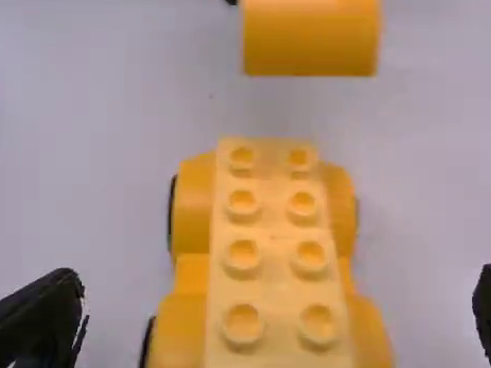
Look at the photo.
Q1. What's the sideways correction so the jaws line up with the block? [mm] A rough figure will do.
A1. right: 6

Q2. you need to point at the block - up or down in your camera picture?
A2. up

